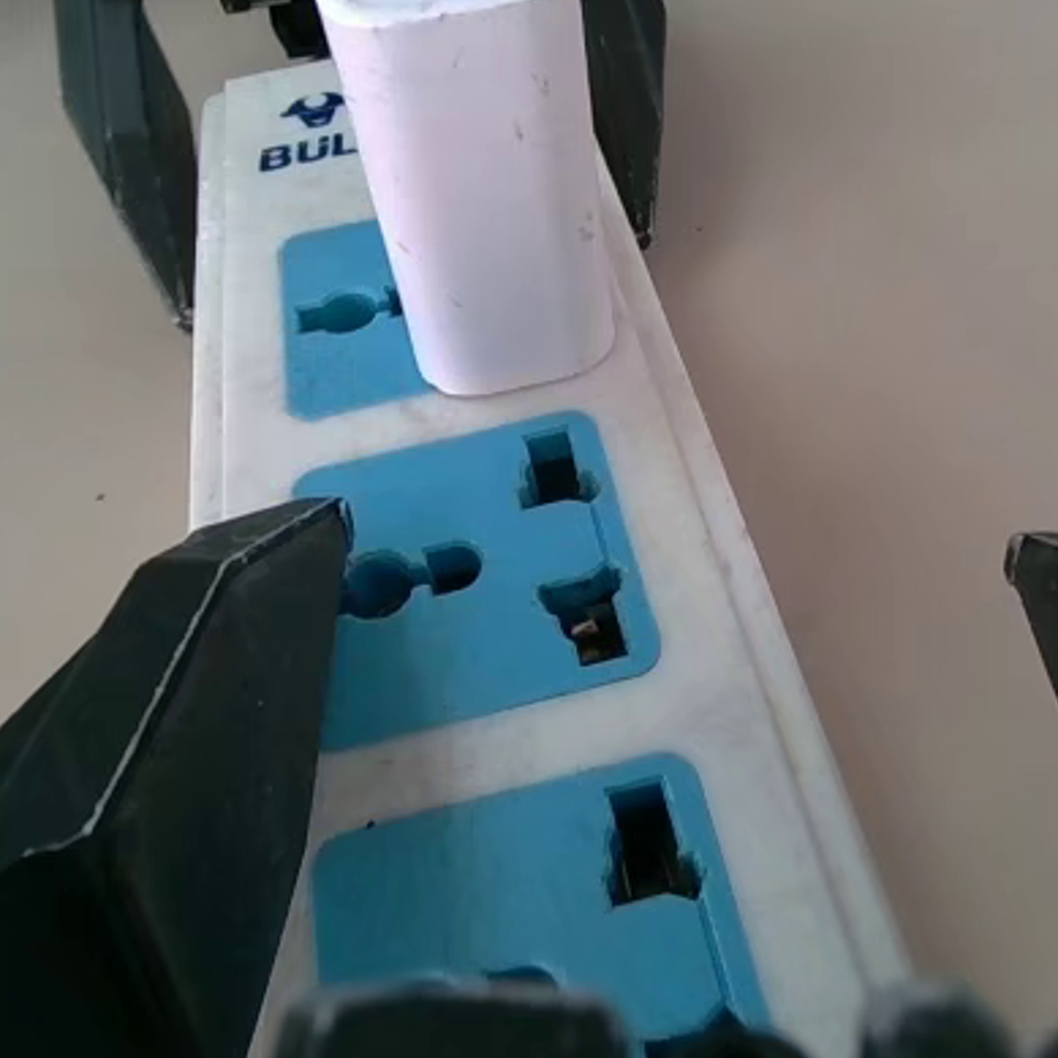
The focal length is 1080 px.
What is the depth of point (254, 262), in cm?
14.4
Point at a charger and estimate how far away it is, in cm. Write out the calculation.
Pixel: (469, 104)
Edges: (358, 131), (587, 85)
Apparent span = √((587 - 358)² + (131 - 85)²) = 234 px
Physical span ≈ 2.3 cm
Distance = focal length · physical span / apparent span = 1080 · 2.3 / 234 = 10.6 cm
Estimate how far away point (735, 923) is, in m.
0.09
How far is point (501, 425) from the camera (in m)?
0.12
